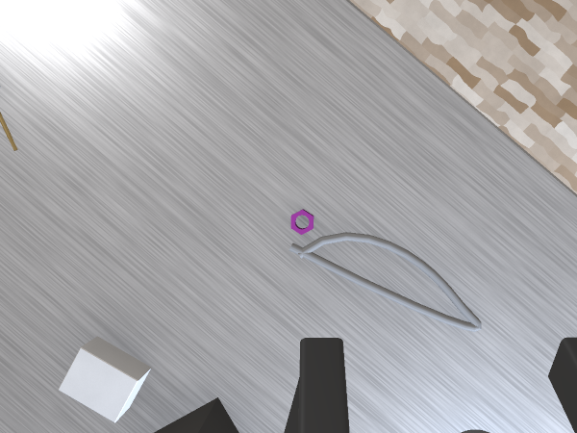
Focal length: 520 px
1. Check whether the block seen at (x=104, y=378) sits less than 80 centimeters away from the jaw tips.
yes
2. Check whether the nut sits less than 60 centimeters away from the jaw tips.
yes
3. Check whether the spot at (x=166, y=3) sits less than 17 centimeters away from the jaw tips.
no
